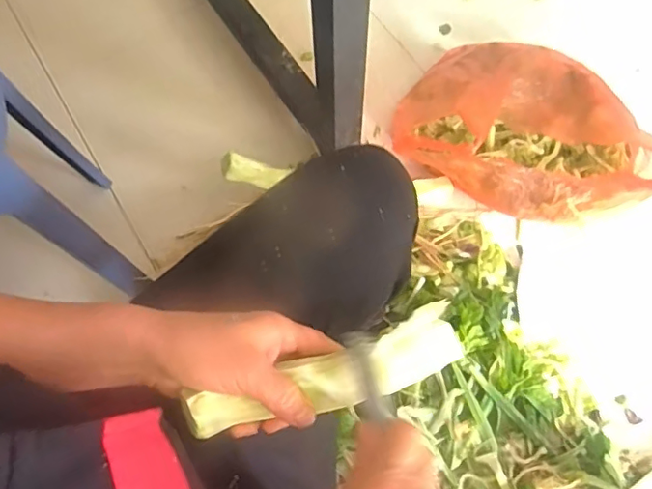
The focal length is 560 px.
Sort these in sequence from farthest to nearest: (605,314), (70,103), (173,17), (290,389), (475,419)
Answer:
(173,17)
(70,103)
(605,314)
(475,419)
(290,389)

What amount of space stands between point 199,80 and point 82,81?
0.708ft

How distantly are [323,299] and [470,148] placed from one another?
49.9 centimetres

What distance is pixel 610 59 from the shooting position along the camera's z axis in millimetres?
1046

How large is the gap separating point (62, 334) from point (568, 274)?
2.477 ft

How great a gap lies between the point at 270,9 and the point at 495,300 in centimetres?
76.8

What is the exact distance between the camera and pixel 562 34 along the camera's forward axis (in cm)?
107.4

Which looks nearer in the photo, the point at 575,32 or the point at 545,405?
the point at 545,405

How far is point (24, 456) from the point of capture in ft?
0.737

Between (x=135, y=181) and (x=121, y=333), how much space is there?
2.202ft

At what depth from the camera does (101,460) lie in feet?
0.847

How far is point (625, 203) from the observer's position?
0.829 metres

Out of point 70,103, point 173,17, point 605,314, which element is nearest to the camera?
point 605,314

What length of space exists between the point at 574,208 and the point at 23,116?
0.791 m

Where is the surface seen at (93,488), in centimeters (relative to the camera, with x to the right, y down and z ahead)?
(-10.3, 10.8, 24.7)

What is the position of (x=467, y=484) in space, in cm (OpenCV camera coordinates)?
(17.5, 29.8, 69.1)

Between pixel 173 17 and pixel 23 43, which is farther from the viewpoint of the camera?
pixel 173 17

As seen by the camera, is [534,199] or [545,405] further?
[534,199]

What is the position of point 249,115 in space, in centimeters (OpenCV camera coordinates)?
(-13.8, -23.4, 101.4)

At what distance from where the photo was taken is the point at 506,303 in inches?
33.32

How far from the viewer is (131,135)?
1009 mm

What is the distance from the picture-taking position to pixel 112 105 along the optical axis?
1025mm

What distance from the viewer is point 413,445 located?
1.076 ft
